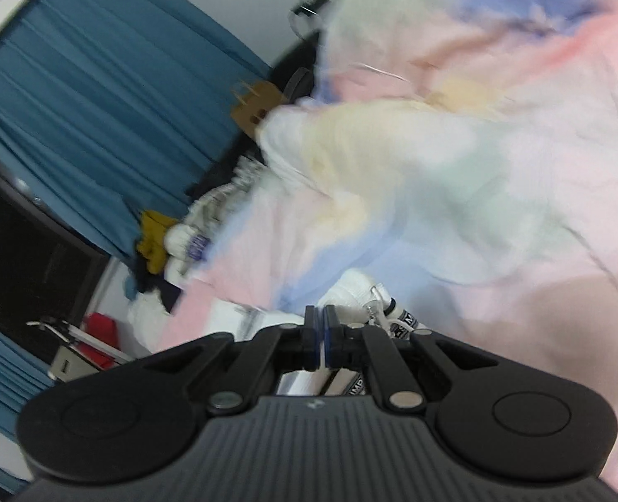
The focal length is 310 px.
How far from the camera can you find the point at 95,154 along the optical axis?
133.0 centimetres

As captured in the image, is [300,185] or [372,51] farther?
[300,185]

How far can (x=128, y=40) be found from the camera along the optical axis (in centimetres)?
124.7

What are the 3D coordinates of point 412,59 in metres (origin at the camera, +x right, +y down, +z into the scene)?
(0.164, -0.306, 0.410)

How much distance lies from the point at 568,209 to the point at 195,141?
5.700ft

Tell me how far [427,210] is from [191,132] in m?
1.601

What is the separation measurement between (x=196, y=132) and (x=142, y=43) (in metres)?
0.676

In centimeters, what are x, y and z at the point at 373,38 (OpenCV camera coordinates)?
(10.7, -36.3, 43.4)

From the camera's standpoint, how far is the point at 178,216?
1611 mm

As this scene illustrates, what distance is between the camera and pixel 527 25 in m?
0.257

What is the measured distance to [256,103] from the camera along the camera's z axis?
4.689 ft

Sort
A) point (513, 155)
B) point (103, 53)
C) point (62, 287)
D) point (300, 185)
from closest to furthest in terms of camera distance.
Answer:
1. point (513, 155)
2. point (300, 185)
3. point (103, 53)
4. point (62, 287)

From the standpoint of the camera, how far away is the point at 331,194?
19.40 inches

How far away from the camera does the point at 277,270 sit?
498 millimetres

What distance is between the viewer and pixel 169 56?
4.579 ft

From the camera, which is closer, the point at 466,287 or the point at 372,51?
the point at 466,287

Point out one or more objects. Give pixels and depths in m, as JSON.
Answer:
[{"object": "pastel sheet", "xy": [498, 180], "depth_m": 0.231}]

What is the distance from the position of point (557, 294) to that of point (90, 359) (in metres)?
1.819
